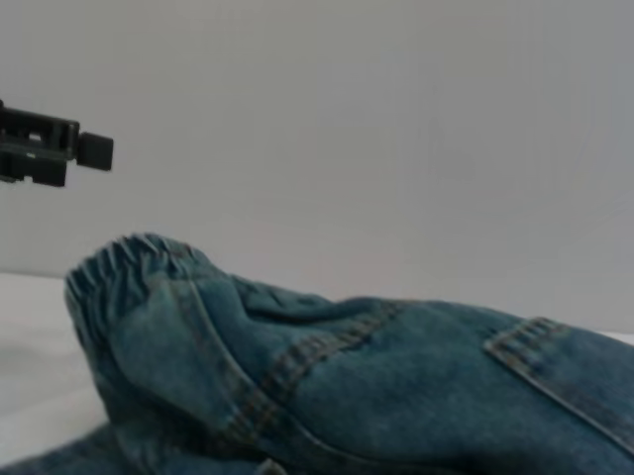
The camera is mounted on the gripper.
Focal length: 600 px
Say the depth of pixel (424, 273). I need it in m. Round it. 0.47 m
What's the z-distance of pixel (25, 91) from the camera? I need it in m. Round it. 0.59 m
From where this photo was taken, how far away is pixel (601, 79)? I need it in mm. 371 mm
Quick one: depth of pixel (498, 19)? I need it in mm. 384 mm
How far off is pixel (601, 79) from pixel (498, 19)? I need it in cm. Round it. 7 cm
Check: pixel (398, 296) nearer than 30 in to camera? Yes
